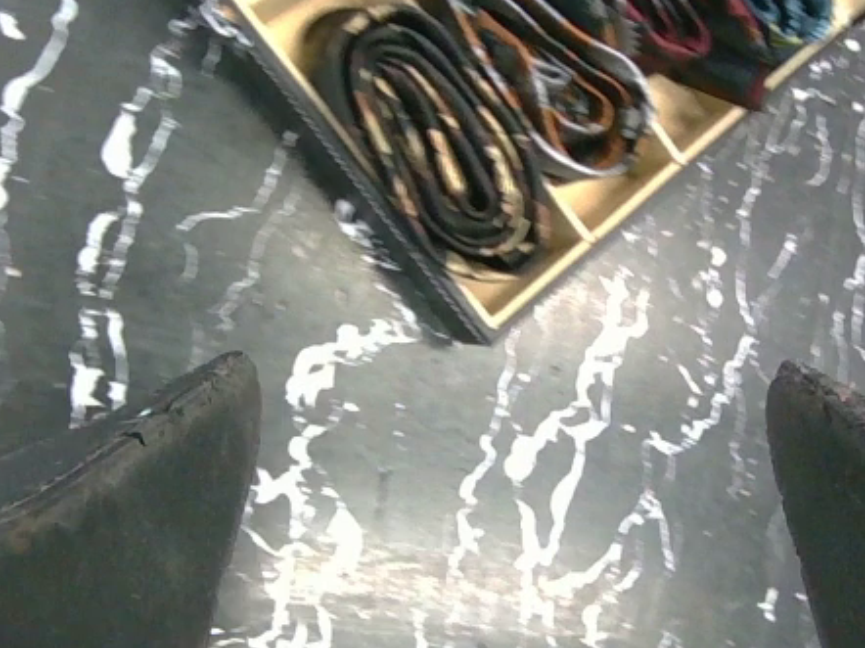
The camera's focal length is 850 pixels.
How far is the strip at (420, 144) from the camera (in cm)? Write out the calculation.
Physical size ≈ 5.5 cm
Endpoints: (378, 179), (489, 88)
Size in the image = √((489 - 378)² + (179 - 88)²) = 144 px
Depth = focal length × physical size / size in the image = 850 × 5.5 / 144 = 32.5 cm
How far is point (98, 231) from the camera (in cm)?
35.1
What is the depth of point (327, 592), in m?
0.37
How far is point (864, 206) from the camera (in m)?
0.48
